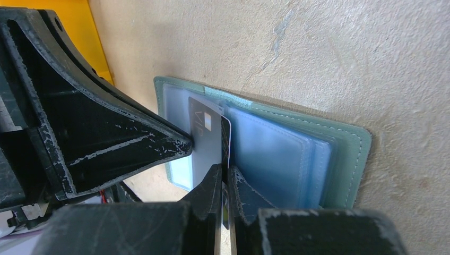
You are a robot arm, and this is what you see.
Along the gripper's pointing direction, how far is the fingertip plane from the grey credit card? 3 centimeters
left shift needed to align gripper with the grey credit card? Answer yes or no. yes
